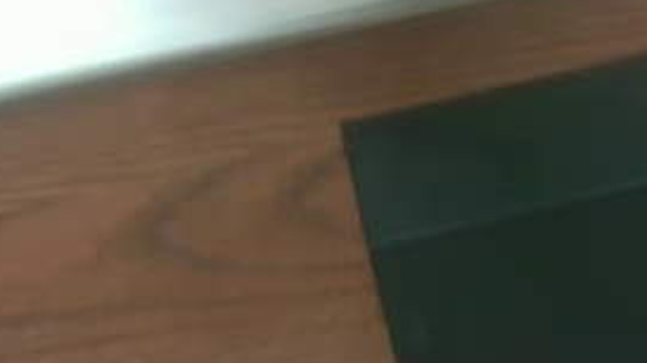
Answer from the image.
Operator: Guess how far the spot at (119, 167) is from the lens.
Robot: That's 46.4 cm.
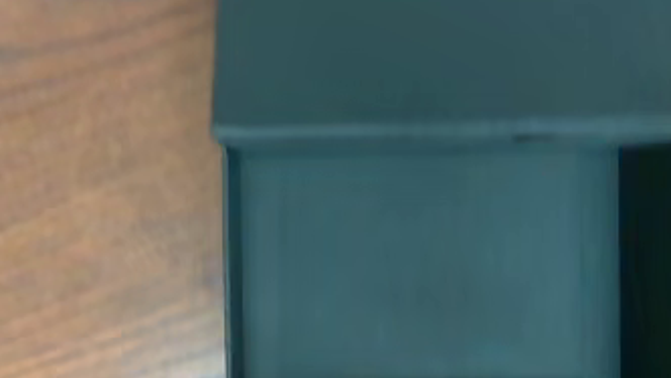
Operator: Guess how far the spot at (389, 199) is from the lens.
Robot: That's 34.4 cm.
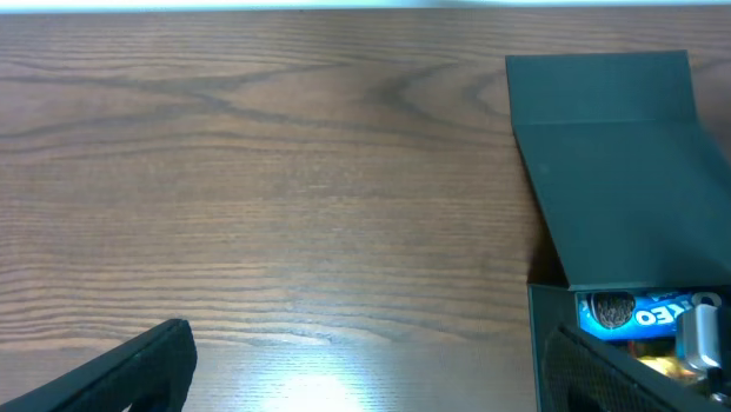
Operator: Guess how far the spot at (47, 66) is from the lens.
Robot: That's 40.8 cm.
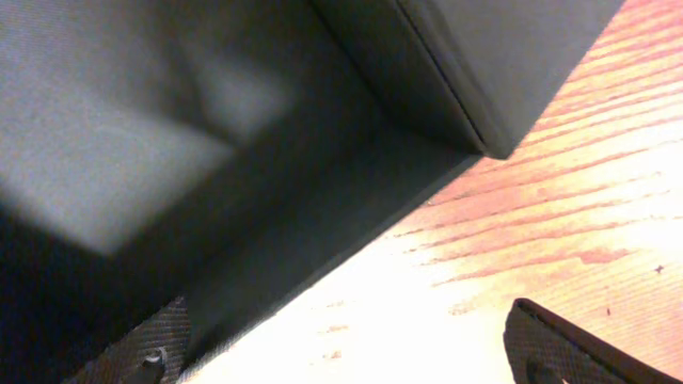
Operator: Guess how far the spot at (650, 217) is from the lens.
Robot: That's 19.1 cm.
